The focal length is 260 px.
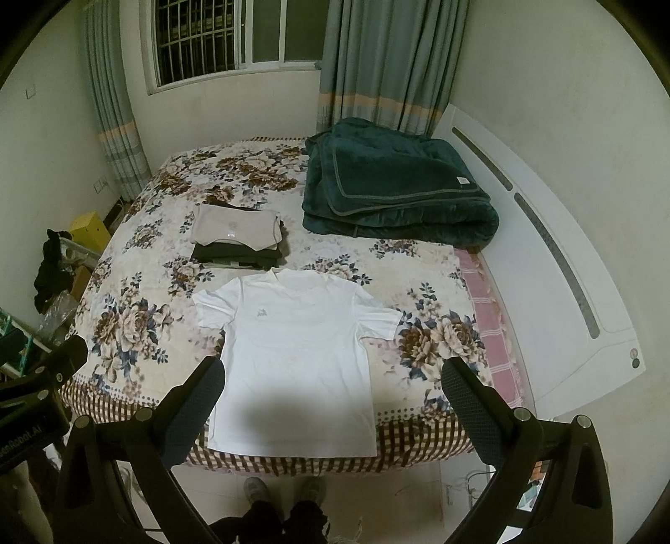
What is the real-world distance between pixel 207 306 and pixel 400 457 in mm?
771

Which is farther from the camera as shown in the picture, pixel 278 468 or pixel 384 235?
pixel 384 235

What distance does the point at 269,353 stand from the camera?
28.77 inches

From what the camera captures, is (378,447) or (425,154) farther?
(425,154)

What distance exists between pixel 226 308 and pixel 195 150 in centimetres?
133.1

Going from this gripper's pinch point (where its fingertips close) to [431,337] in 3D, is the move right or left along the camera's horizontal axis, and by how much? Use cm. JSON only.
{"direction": "right", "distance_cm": 33.7}

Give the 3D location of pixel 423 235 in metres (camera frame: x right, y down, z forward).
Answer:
(0.390, -0.202, 1.034)

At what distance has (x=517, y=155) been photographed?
0.831m

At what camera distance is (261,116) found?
5.025 ft

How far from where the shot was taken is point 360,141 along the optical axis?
1103mm

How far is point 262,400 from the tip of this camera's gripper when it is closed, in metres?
0.624

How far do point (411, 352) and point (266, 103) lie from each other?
1.783 meters

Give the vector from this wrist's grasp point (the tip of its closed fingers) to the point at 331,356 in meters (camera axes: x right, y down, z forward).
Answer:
(-0.003, 0.181, 0.615)

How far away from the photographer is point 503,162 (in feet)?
3.013

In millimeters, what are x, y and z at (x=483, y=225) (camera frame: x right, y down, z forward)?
(643, -245, 943)

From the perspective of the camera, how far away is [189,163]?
133.3 cm

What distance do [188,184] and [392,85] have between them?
4.684 ft

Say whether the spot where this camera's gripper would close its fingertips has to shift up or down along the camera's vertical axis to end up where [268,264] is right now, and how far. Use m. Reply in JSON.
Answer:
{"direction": "up", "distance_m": 0.102}

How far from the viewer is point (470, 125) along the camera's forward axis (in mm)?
1135

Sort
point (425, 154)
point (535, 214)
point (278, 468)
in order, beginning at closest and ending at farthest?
1. point (278, 468)
2. point (535, 214)
3. point (425, 154)

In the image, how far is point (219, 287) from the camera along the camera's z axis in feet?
2.801

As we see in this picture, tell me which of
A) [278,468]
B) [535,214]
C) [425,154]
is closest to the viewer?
[278,468]

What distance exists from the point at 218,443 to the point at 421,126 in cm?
208.5

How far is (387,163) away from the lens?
0.913 meters

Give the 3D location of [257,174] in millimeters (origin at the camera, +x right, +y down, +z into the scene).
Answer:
(-396, -582, 1253)

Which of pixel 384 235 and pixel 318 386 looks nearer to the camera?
pixel 318 386

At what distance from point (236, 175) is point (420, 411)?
4.484ft
